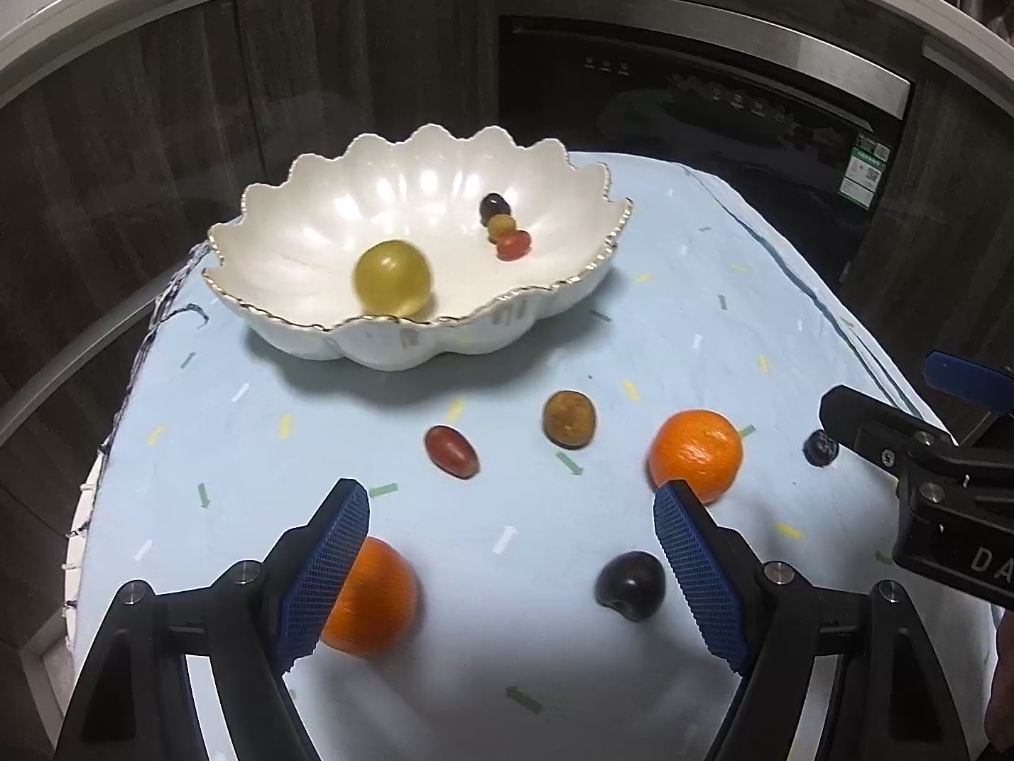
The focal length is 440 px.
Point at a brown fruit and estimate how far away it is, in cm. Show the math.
Location: (569, 417)
Edge pixels: (569, 390), (569, 450)
Apparent span = 450 - 390 = 60 px
Real span: about 2.9 cm
Distance from the camera = focal length * real span / apparent span = 440 * 2.9 / 60 = 21.3 cm
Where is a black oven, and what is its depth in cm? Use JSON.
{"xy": [716, 121], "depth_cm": 44.0}
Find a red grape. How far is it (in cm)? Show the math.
Location: (450, 450)
Edge pixels: (428, 429), (474, 475)
Apparent span = sqrt((474 - 428)^2 + (475 - 429)^2) = 65 px
Real span: about 3.1 cm
Distance from the camera = focal length * real span / apparent span = 440 * 3.1 / 65 = 21.0 cm
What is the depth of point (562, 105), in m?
0.57
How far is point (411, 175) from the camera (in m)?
0.36
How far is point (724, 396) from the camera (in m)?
0.23
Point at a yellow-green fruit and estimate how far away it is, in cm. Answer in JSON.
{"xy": [393, 278], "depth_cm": 23.8}
